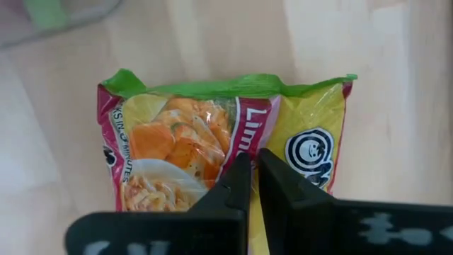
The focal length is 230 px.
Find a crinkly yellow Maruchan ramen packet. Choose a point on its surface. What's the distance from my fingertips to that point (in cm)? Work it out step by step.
Where the fingertips would meet: pixel (248, 167), depth ≈ 10.9 cm
Crinkly yellow Maruchan ramen packet: pixel (180, 127), depth ≈ 9.4 cm
Ahead = object depth − fingertip depth = 9.4 − 10.9 = -1.5 cm
Right of the fingertips ≈ -2.9 cm
Down from the fingertips ≈ -1.9 cm
Distance = √(ahead² + right² + down²) = √((-1.5)² + (-2.9)² + (-1.9)²) = 3.8 cm
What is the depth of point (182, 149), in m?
0.094
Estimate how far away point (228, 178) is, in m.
0.079
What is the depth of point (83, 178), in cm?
11.4
